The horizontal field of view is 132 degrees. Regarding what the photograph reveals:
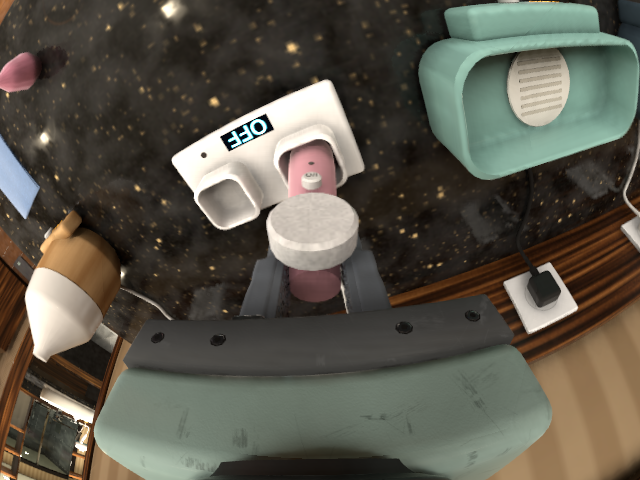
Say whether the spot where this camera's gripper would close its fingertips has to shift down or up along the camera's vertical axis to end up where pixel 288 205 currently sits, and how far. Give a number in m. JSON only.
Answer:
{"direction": "up", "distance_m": 0.018}

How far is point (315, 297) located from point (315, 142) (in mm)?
130

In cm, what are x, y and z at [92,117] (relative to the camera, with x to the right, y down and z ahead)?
(-22.5, -12.1, 19.1)

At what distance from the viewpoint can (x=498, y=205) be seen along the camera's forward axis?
0.287 m

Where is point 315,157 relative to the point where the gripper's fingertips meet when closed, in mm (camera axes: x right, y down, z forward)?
(-1, -61, 26)

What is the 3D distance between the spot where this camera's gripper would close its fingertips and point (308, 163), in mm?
57

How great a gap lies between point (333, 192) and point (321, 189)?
0.037 ft

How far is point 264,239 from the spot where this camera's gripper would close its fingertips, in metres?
0.157

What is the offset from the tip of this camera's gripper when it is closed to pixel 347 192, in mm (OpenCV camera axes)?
(30, -50, 108)

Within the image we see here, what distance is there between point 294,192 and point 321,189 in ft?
0.056

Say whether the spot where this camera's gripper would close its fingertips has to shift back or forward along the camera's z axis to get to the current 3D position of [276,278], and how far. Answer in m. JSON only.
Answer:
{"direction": "back", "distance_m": 0.046}

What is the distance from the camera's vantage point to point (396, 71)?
0.193m

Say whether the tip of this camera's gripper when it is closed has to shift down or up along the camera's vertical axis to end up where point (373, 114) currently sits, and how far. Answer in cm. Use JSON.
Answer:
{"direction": "up", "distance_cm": 11.0}

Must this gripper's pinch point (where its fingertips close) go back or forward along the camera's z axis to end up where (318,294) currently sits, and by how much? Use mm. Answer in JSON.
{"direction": "back", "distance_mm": 32}

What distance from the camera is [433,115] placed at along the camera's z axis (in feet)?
0.639

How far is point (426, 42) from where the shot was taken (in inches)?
6.85

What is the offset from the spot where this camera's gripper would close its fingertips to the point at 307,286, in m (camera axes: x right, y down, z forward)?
(-0.003, 0.019, -0.037)

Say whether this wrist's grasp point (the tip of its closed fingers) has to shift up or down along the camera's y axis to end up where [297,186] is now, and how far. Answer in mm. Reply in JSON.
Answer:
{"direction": "up", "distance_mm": 36}

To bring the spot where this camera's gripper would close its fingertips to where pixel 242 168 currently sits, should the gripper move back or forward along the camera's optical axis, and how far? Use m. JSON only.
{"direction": "forward", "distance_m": 0.061}

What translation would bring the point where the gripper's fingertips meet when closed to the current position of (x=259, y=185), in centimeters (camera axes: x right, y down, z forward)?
(-5.3, -5.3, 8.5)
